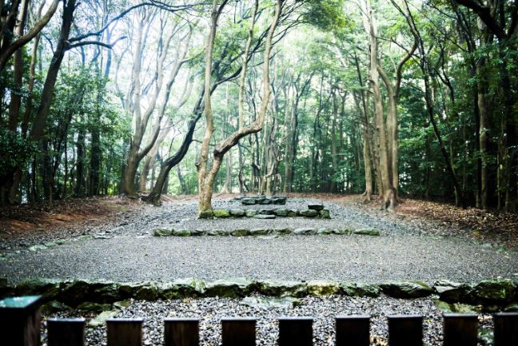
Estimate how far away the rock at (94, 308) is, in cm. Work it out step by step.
Endpoints: (77, 307), (111, 308)
Actual size ≈ 34.6 cm
Size in the image = √((111 - 77)² + (308 - 307)²) = 34 px
Focal length ≈ 340 px
Depth = focal length × actual size / size in the image = 340 × 34.6 / 34 = 346.0 cm
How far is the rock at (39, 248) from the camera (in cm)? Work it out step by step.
Endpoints: (29, 250), (45, 245)
Actual size ≈ 28.1 cm
Size in the image = √((45 - 29)² + (250 - 245)²) = 17 px
Depth = focal length × actual size / size in the image = 340 × 28.1 / 17 = 562.0 cm
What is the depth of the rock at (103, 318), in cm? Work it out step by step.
Endpoints: (89, 326), (116, 309)
Actual size ≈ 29.0 cm
Size in the image = √((116 - 89)² + (326 - 309)²) = 32 px
Depth = focal length × actual size / size in the image = 340 × 29.0 / 32 = 308.1 cm
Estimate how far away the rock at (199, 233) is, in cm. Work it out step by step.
Endpoints: (190, 232), (206, 232)
Actual size ≈ 34.8 cm
Size in the image = 206 - 190 = 16 px
Depth = focal length × actual size / size in the image = 340 × 34.8 / 16 = 739.5 cm
